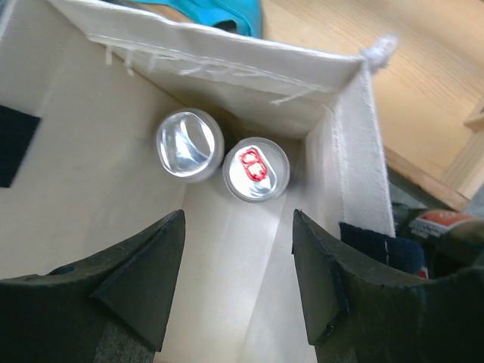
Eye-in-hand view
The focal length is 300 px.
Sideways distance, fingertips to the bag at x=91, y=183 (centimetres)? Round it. Looks like 10 cm to the left.
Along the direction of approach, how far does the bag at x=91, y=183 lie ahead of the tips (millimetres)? About 40 mm along the axis.
